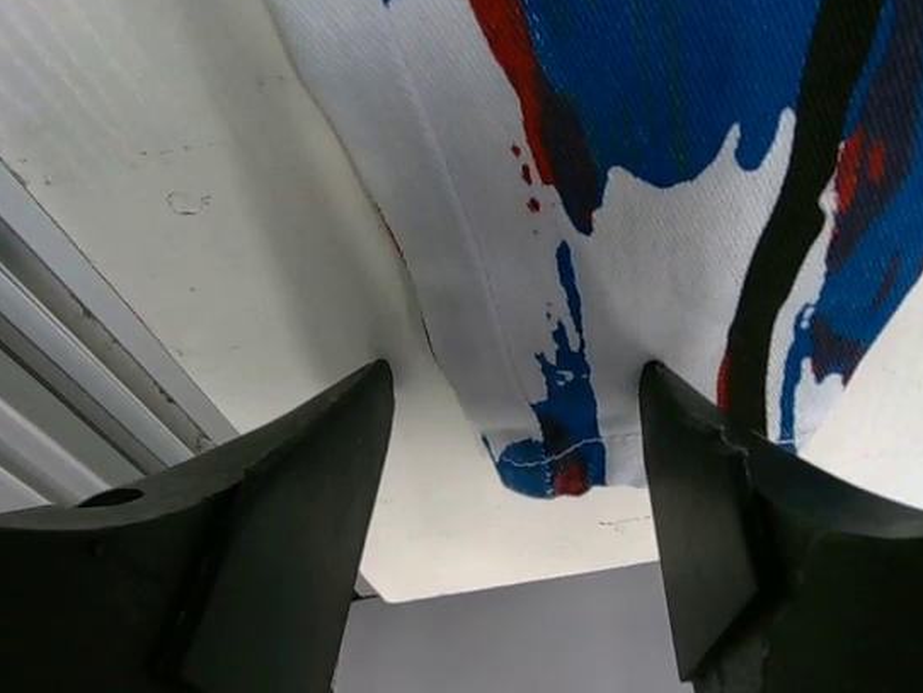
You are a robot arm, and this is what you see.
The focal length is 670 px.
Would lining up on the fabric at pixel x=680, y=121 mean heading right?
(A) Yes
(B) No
(A) Yes

